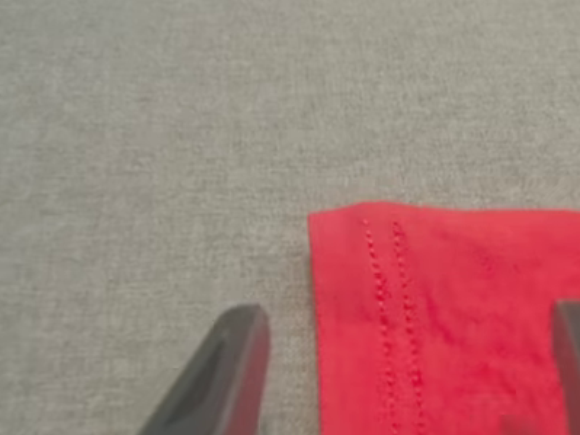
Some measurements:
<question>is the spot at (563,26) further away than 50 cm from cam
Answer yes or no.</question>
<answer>No</answer>
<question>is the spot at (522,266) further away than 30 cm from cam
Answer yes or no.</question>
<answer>No</answer>
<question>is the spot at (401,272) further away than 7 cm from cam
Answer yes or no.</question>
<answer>Yes</answer>
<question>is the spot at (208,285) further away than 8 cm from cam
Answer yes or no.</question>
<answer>Yes</answer>
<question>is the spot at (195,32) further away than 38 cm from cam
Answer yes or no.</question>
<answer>No</answer>
